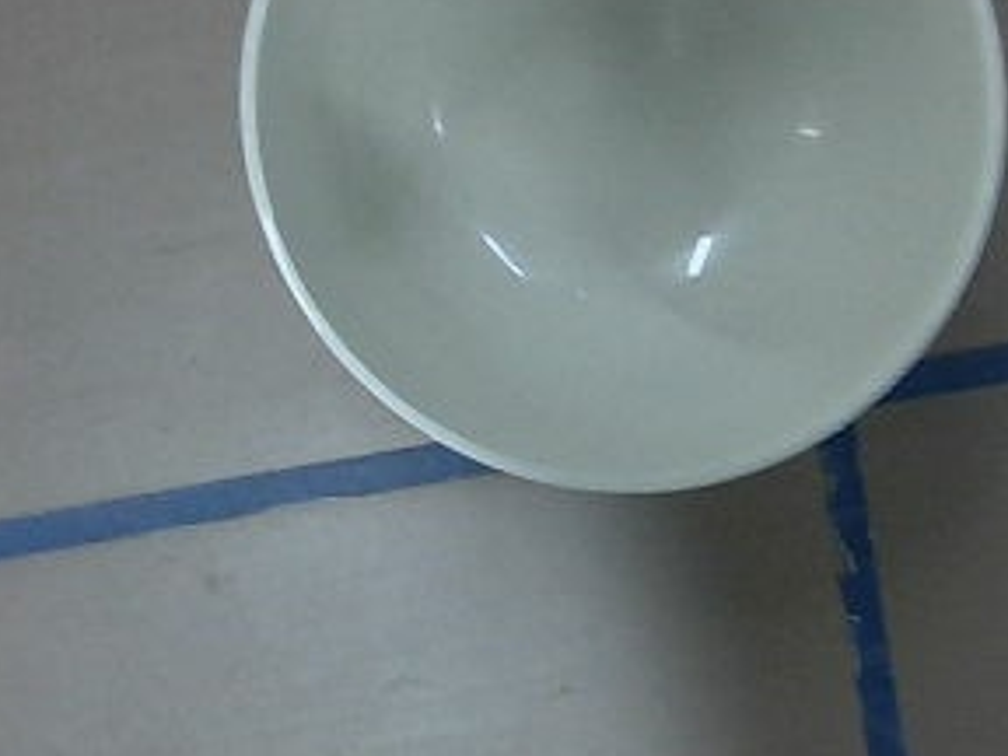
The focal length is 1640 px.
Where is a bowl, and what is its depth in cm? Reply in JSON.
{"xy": [624, 96], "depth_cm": 39.7}
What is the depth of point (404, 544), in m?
0.419
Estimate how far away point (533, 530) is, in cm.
41.9
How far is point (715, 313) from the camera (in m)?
0.400
